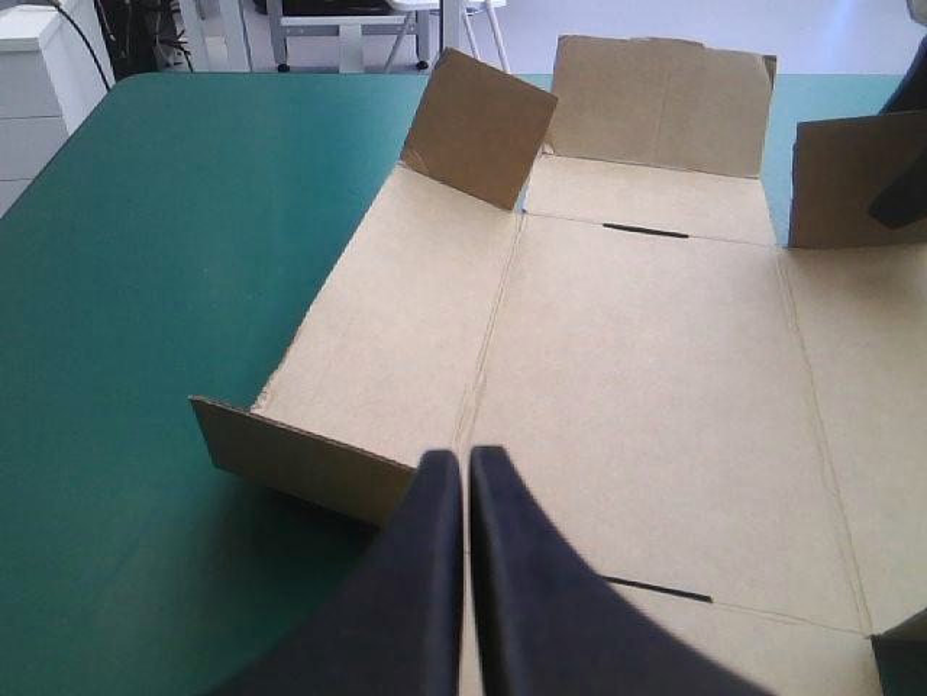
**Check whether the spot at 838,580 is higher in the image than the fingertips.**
No.

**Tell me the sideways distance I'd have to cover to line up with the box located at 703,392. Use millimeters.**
Right 129 mm.

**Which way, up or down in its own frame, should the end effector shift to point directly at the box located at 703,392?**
Down.

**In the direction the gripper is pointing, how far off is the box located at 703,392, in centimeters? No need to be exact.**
24 cm.

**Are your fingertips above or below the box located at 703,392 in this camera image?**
Below.

